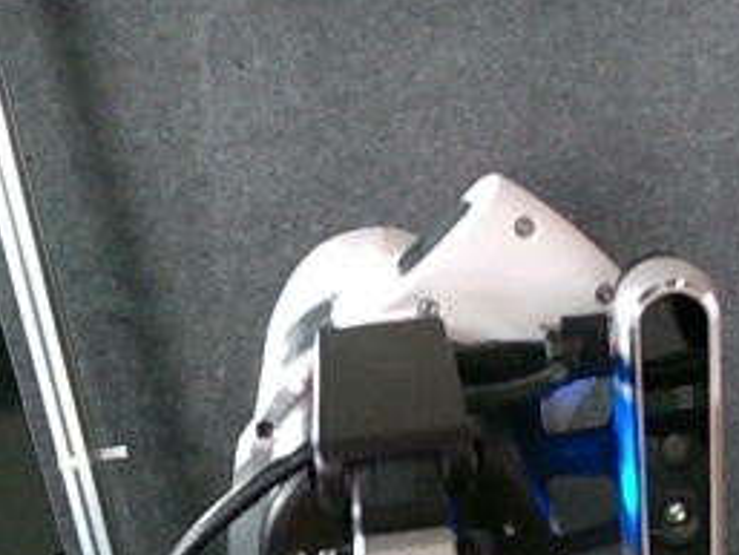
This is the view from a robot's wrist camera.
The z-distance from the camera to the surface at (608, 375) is 32.5 cm.
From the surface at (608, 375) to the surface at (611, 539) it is 5.8 cm.
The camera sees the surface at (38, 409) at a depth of 152.4 cm.
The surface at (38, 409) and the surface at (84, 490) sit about 12.3 cm from each other.
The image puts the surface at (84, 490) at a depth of 149.2 cm.
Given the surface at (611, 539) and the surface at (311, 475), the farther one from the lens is the surface at (611, 539).
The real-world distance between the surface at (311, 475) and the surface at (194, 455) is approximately 132.7 cm.
